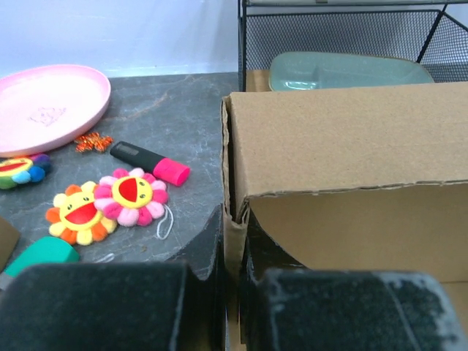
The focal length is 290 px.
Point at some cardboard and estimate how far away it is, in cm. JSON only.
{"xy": [9, 234], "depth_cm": 26.2}
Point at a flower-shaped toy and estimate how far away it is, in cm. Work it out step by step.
Position in the image: (130, 197)
Edge pixels: (96, 198), (167, 196)
Apparent size = sqrt((167 - 96)^2 + (198 - 196)^2) = 71 px
Real size: about 6.8 cm
Distance = focal length * real size / apparent size = 290 * 6.8 / 71 = 27.8 cm
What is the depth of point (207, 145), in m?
0.363
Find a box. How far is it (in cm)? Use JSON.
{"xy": [352, 175], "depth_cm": 8.3}
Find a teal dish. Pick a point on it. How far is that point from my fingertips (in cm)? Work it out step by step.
Where the fingertips would meet: pixel (235, 212), depth: about 14.9 cm
Teal dish: pixel (295, 71), depth: about 41.9 cm
Forward = object depth - fingertip depth = 41.9 - 14.9 = 27.0 cm
Right of the fingertips: about 8.5 cm
Down from the fingertips: about -17.3 cm
Straight-line distance = sqrt(forward^2 + right^2 + down^2) = sqrt(27.0^2 + 8.5^2 + (-17.3)^2) = 33.2 cm
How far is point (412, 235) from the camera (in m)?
0.185
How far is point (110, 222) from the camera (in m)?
0.276
